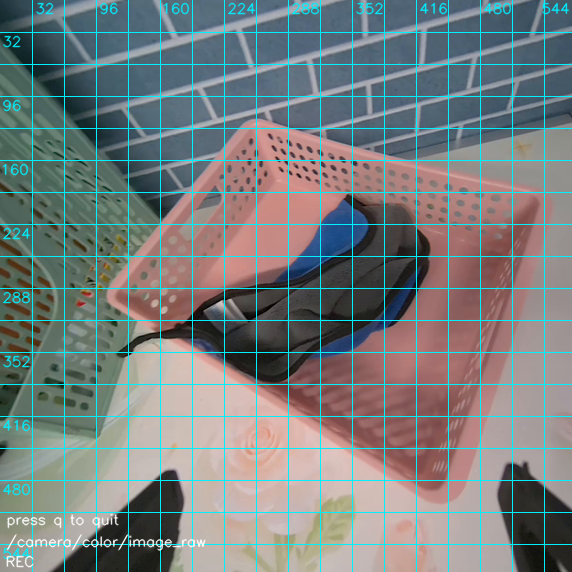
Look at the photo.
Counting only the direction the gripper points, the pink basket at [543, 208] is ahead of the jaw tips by 22.1cm.
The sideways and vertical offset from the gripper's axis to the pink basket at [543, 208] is 18.2cm to the right and 2.7cm up.
